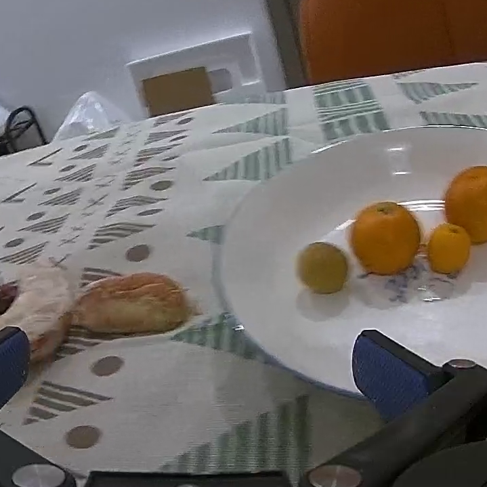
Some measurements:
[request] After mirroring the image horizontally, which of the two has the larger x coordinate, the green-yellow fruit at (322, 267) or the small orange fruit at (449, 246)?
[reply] the green-yellow fruit
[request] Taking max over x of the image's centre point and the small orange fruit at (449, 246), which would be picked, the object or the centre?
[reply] the object
